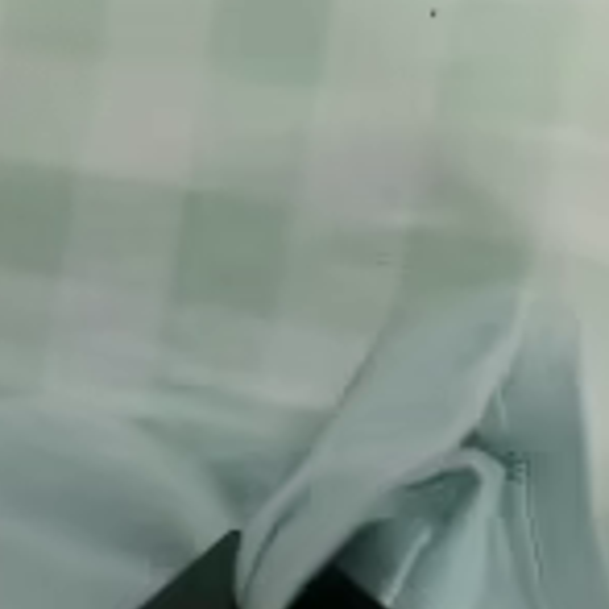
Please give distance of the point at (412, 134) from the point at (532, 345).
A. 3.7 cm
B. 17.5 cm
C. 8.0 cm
C
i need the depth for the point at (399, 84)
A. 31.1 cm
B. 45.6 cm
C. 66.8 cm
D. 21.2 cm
A
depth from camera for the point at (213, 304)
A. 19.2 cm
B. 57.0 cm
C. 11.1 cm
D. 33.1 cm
D
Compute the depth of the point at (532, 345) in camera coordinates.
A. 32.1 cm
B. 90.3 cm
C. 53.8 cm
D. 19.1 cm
A
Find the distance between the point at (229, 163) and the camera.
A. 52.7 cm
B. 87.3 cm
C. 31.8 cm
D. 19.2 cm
C
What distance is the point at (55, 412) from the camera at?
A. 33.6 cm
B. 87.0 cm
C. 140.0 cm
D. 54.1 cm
A
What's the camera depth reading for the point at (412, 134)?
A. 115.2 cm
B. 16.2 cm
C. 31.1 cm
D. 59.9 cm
C
